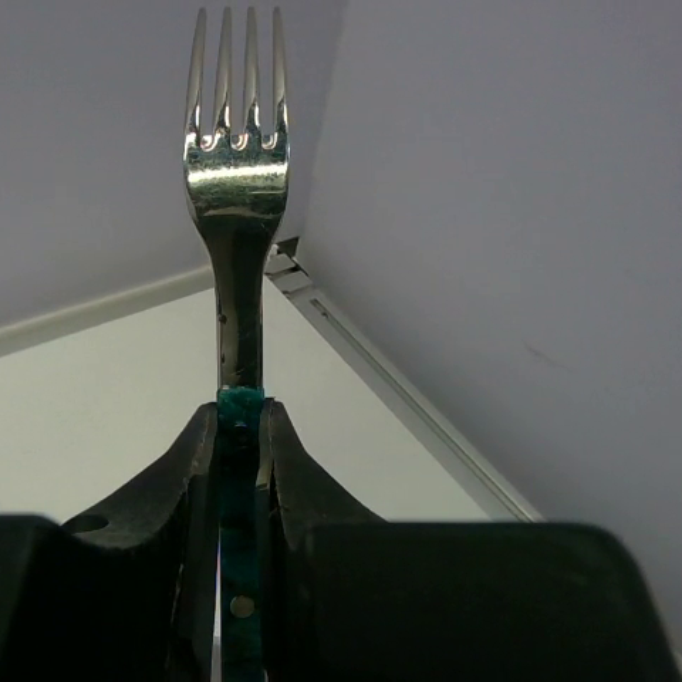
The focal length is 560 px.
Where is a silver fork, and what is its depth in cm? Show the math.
Location: (236, 174)
Endpoints: (188, 198), (286, 198)
Apparent size = 286 − 188 = 98 px
True size ≈ 2.4 cm
Distance from the camera = focal length × true size / apparent size = 560 × 2.4 / 98 = 13.7 cm
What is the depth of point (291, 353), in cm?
44.9
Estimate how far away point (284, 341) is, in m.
0.46
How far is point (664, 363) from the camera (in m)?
0.31
